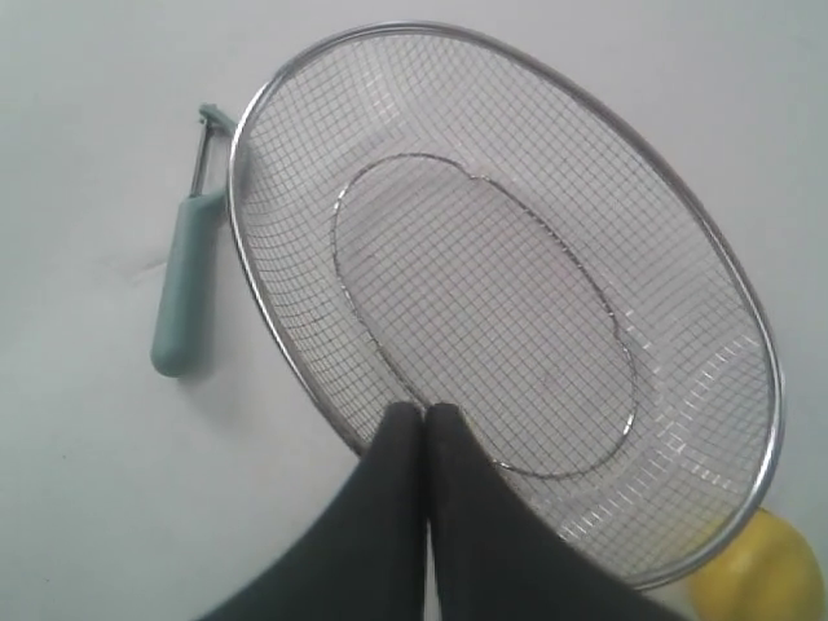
If the gripper moves 30 cm in the direction it points, is it still short of the lemon @ (x=766, y=576), or not? No.
alignment move for the lemon @ (x=766, y=576)? 15.5 cm right, then 14.6 cm down.
